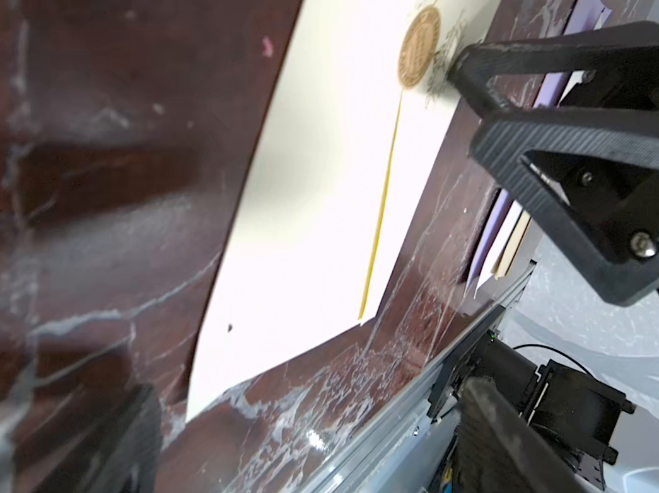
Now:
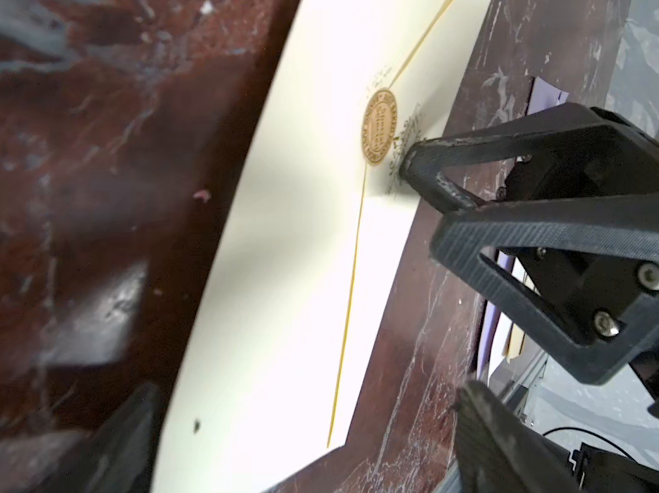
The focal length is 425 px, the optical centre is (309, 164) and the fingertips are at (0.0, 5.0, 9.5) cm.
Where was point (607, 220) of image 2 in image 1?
out of view
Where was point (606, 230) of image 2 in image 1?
out of view
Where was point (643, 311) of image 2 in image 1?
out of view
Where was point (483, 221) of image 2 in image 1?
[529, 122]
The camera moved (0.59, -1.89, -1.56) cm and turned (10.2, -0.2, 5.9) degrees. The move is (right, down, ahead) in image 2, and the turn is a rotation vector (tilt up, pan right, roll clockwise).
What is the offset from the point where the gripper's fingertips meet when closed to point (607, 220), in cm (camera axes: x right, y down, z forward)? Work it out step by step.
In image 1: out of view, so can't triangulate
Depth by eye ~ 12.3 cm
Right of the camera = (x - centre x) * depth / focal length = (607 - 309) * 12.3 / 425 = 8.6 cm
Down from the camera = (y - centre y) * depth / focal length = (220 - 164) * 12.3 / 425 = 1.6 cm
Offset = (right, down, depth) - fingertips = (8.6, 1.6, 12.3) - (0.0, 5.0, 9.5) = (8.6, -3.4, 2.8) cm
Is that point where the fingertips would close? no
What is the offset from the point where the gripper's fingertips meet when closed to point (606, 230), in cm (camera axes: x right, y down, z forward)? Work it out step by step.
In image 1: out of view, so can't triangulate
Depth by eye ~ 12.1 cm
Right of the camera = (x - centre x) * depth / focal length = (606 - 309) * 12.1 / 425 = 8.5 cm
Down from the camera = (y - centre y) * depth / focal length = (230 - 164) * 12.1 / 425 = 1.9 cm
Offset = (right, down, depth) - fingertips = (8.5, 1.9, 12.1) - (0.0, 5.0, 9.5) = (8.5, -3.1, 2.6) cm
Is that point where the fingertips would close? no
